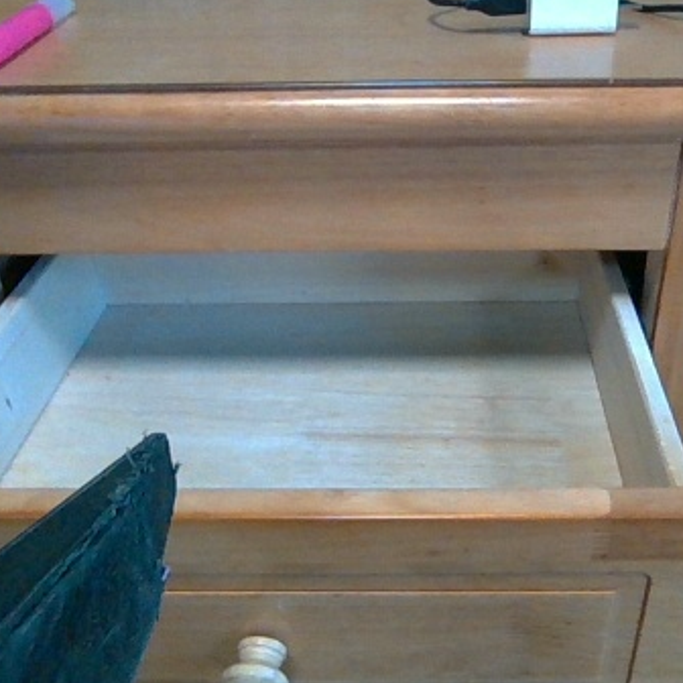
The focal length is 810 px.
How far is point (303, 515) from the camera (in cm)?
27.8
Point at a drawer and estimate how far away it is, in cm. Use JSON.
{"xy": [440, 497], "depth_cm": 28.4}
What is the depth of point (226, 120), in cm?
37.1
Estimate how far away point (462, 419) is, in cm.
47.5
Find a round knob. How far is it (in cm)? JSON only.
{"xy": [255, 681], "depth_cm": 29.6}
